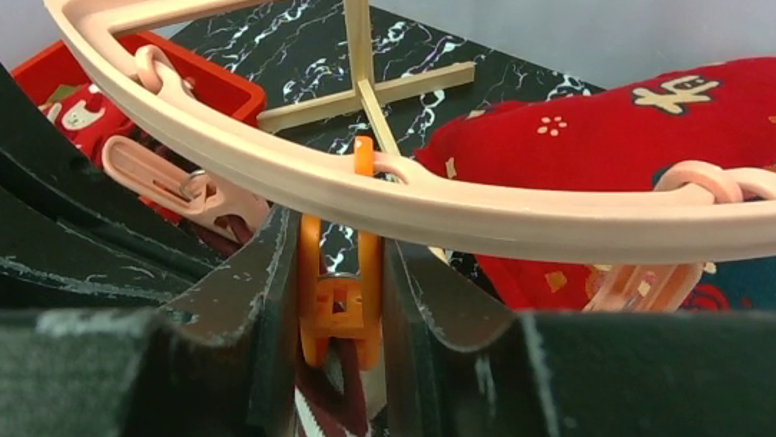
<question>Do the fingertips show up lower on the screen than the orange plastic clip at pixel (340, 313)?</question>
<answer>No.</answer>
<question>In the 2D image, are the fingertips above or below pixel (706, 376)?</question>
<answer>In the 2D image, the fingertips are above pixel (706, 376).</answer>
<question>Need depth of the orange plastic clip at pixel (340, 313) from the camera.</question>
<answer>0.117 metres or so.</answer>
